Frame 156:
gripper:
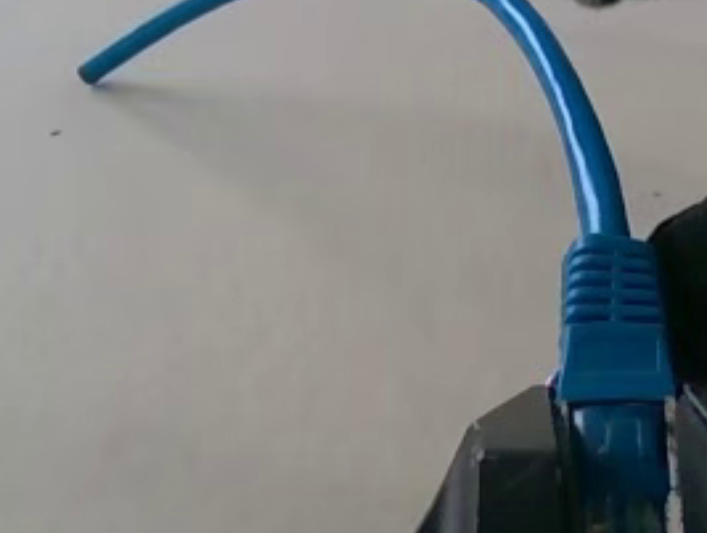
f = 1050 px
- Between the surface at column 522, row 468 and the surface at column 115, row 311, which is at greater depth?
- The surface at column 115, row 311
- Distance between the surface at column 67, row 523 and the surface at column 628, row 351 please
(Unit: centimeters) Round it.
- Approximately 10 centimeters
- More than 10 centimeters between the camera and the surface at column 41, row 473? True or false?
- True
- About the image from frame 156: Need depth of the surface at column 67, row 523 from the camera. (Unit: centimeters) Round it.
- Approximately 16 centimeters
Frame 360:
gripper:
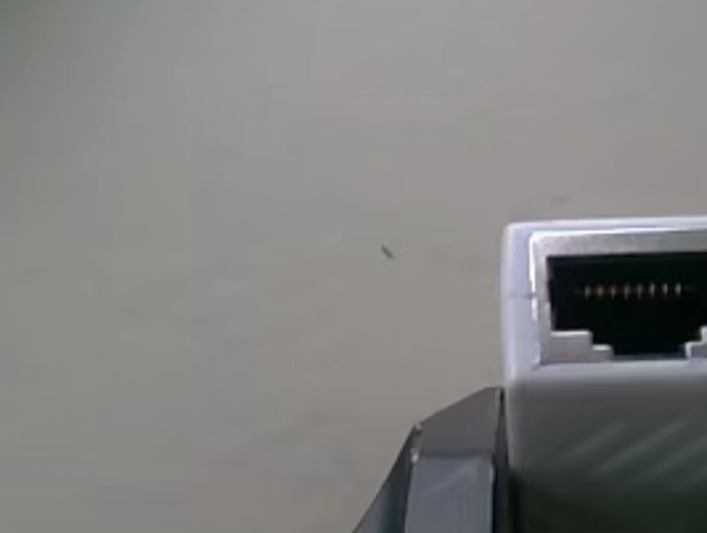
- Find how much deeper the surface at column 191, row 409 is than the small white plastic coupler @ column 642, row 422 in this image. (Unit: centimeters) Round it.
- Approximately 4 centimeters
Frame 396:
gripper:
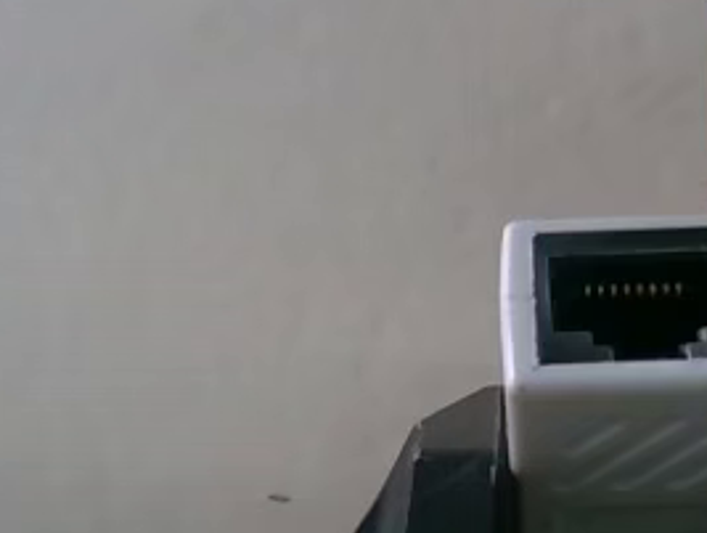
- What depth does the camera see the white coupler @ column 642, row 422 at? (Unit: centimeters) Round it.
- Approximately 7 centimeters
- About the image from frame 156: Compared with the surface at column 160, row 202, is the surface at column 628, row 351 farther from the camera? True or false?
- False
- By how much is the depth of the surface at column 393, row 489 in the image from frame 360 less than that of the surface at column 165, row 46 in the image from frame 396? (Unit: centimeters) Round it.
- 8 centimeters
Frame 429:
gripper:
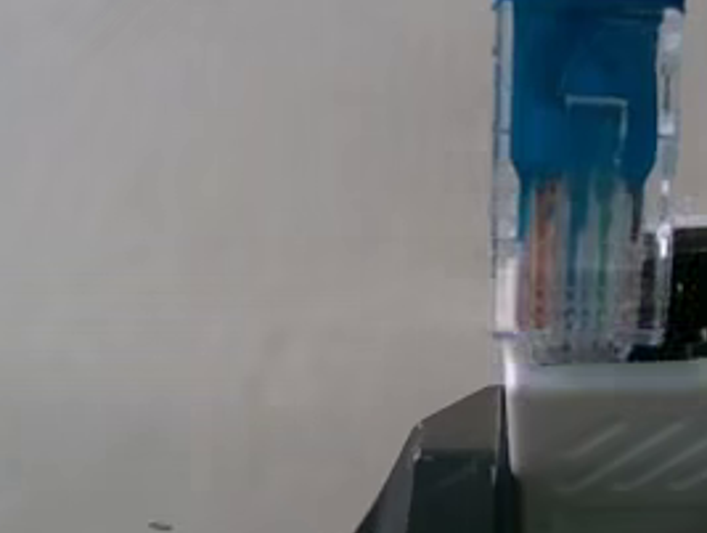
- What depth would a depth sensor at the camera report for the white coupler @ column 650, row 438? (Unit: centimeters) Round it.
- Approximately 7 centimeters
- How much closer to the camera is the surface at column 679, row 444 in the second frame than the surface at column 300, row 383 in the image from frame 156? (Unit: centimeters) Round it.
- 12 centimeters
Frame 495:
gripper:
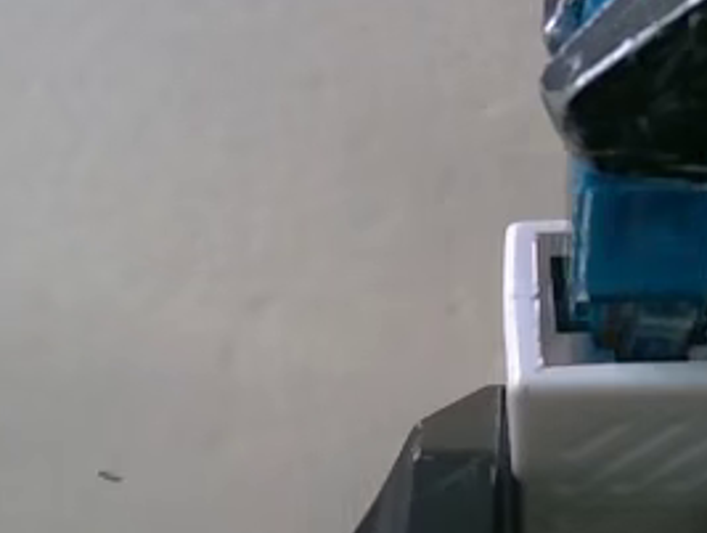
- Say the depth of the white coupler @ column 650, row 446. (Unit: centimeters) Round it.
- Approximately 7 centimeters
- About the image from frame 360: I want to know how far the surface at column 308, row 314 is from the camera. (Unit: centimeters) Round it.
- Approximately 12 centimeters
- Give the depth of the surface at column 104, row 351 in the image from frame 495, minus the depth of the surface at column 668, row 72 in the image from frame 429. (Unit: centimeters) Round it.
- 4 centimeters
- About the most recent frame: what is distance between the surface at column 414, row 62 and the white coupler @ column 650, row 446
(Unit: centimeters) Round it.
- Approximately 8 centimeters
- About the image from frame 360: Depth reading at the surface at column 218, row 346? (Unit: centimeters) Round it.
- Approximately 12 centimeters
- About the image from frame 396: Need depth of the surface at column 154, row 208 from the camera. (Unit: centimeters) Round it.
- Approximately 13 centimeters
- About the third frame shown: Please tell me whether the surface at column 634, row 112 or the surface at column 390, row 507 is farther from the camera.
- The surface at column 634, row 112
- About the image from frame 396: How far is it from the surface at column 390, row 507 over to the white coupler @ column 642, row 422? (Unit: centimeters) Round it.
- Approximately 2 centimeters
